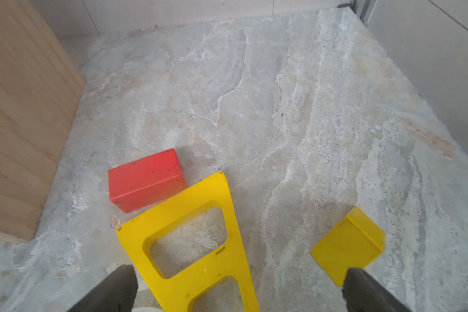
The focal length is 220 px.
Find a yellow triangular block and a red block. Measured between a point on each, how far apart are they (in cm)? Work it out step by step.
Yellow triangular block: at (192, 241), depth ≈ 18.4 cm
Red block: at (144, 179), depth ≈ 18.2 cm
Difference across the image ≈ 6.3 cm
Depth difference = 18.4 − 18.2 = 0.2 cm
Distance = √(difference across the image² + depth difference²) = √(6.3² + 0.2²) = 6.3 cm
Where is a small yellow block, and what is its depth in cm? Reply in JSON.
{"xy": [349, 245], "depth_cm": 15.8}
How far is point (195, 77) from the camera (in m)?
0.294
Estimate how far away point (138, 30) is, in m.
0.365
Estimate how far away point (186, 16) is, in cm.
37.5
